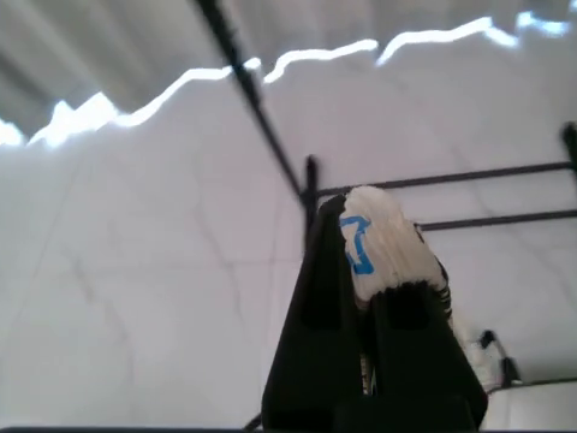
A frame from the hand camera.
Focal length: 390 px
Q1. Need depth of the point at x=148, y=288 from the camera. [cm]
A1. around 112.1 cm

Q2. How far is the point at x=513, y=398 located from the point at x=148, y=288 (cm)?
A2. around 92.1 cm

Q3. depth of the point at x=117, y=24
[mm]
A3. around 1322 mm

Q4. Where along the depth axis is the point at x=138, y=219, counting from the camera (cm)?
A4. around 125.3 cm

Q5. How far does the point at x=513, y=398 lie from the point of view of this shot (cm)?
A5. around 57.3 cm

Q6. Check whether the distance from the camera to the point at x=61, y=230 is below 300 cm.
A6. yes

